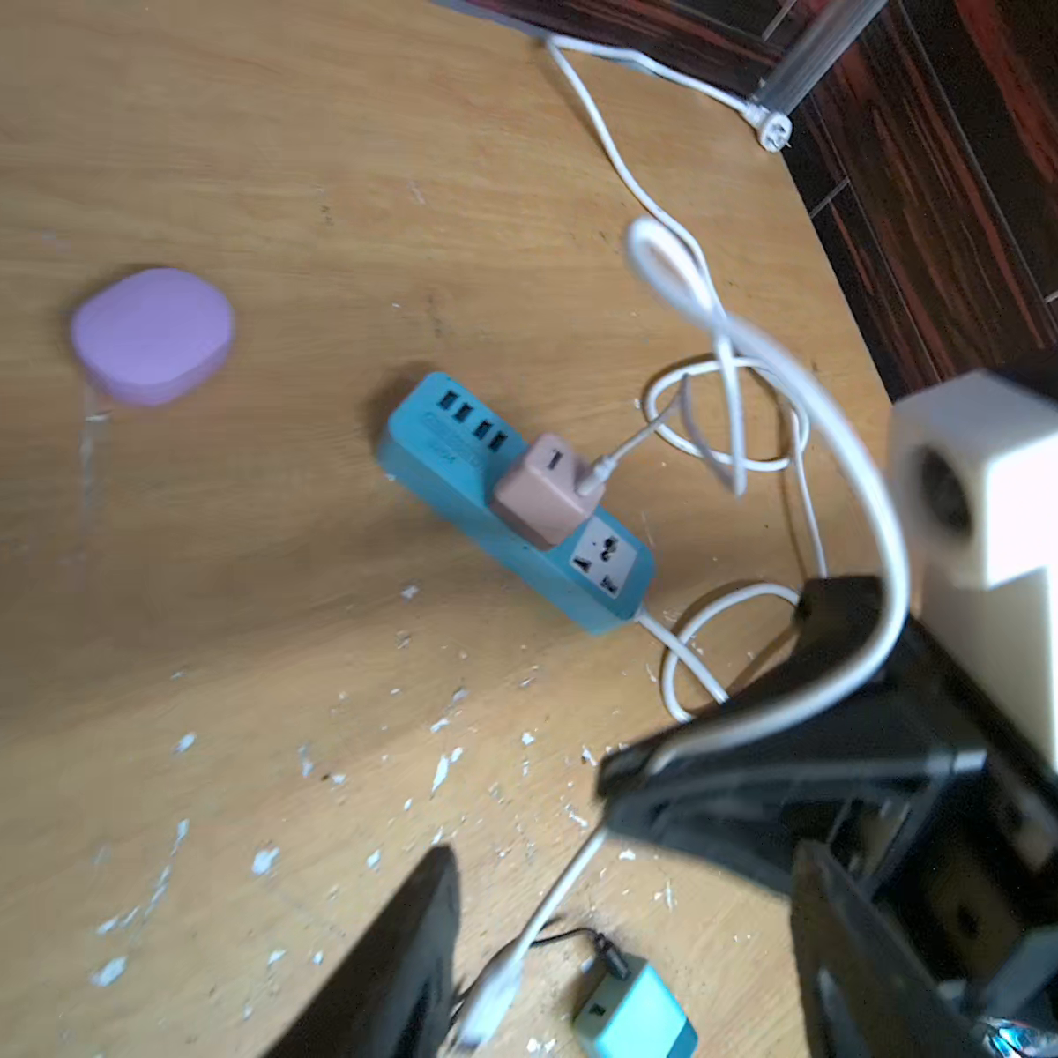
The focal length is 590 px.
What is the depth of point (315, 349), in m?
0.304
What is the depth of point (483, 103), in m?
0.429
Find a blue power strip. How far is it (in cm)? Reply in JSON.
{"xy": [448, 446], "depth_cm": 29.5}
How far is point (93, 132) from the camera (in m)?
0.278
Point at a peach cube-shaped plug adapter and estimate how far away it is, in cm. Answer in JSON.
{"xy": [542, 509], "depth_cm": 27.7}
